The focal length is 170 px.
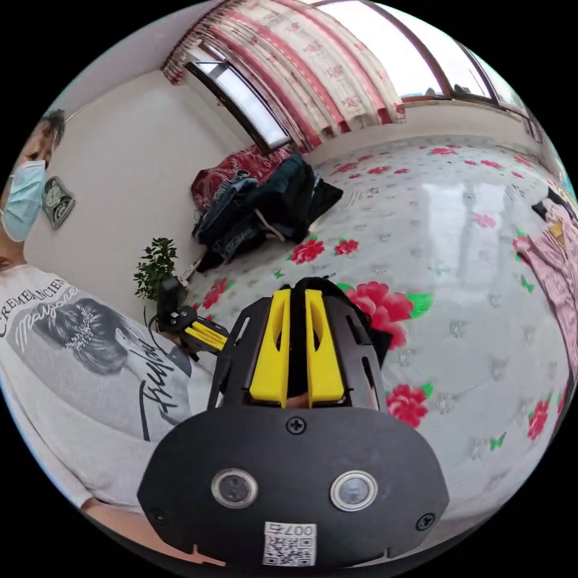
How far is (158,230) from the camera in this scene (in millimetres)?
1075

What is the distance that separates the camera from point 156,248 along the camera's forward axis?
0.877 m

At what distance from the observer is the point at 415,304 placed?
0.907 ft

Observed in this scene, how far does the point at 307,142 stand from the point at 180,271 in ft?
5.269

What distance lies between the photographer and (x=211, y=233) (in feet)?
2.490

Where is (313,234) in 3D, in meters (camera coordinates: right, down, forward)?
(0.092, -0.239, 0.643)

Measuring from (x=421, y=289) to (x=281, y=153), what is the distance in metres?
1.702

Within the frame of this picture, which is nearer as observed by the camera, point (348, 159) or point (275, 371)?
point (275, 371)

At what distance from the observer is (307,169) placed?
58.4 centimetres

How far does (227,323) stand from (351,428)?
0.595m

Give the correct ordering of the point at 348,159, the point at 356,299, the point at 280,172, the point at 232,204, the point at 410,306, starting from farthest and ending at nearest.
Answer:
1. the point at 348,159
2. the point at 232,204
3. the point at 280,172
4. the point at 356,299
5. the point at 410,306

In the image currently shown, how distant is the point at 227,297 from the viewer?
70.4cm

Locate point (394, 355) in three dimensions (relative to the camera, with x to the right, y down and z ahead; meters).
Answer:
(0.180, 0.105, 0.248)

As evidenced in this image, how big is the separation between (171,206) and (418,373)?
1.744 meters

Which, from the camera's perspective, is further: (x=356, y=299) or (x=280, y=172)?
(x=280, y=172)

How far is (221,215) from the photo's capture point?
2.273ft

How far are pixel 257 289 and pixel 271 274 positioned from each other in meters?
0.075

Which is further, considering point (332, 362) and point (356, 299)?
point (356, 299)

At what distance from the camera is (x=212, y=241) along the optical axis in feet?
2.661

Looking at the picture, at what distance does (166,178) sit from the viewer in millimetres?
1012

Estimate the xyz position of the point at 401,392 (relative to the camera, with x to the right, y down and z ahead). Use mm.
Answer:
(175, 155, 206)

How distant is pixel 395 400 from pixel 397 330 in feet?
0.404

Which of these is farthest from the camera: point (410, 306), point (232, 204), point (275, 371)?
point (232, 204)
